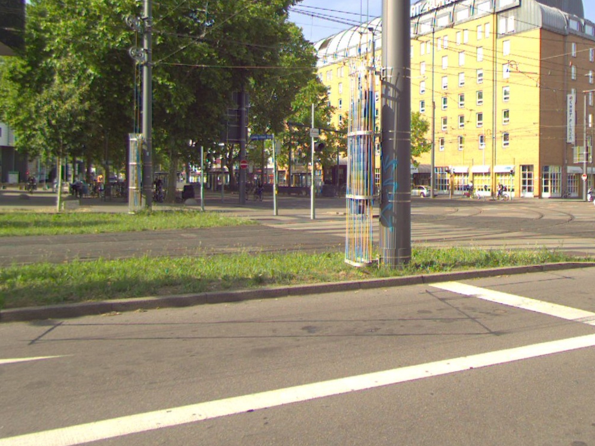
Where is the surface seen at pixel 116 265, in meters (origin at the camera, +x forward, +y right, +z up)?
(9.80, -2.88, -0.64)

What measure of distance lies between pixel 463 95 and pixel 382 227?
7237 centimetres

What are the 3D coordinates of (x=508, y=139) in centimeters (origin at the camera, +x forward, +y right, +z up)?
(6979, 2582, 980)

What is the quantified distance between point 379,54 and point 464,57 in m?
72.6

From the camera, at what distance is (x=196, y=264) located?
10.0m

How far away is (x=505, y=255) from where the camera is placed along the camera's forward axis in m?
9.71

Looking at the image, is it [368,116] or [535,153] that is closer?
[368,116]

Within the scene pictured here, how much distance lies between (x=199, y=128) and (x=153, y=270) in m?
31.5

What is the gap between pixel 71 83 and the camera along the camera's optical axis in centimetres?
2986

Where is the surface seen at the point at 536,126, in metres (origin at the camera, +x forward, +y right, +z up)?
(66.20, 27.95, 10.84)

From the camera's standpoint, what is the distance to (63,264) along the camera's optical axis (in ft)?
33.6

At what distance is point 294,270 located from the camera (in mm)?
8355

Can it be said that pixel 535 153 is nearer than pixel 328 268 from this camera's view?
No

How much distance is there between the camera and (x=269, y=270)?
8.28m

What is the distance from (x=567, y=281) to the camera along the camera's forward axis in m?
7.85

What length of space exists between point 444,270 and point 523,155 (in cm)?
6513

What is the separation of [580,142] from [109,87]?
51789mm

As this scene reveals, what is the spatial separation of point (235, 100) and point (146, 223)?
77.1ft

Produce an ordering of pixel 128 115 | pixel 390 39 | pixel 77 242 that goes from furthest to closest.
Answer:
pixel 128 115 → pixel 77 242 → pixel 390 39

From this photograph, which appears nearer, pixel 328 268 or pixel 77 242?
pixel 328 268

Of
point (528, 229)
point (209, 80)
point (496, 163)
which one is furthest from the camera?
point (496, 163)

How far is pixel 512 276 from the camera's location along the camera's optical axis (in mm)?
8362

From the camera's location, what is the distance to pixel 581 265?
908 centimetres
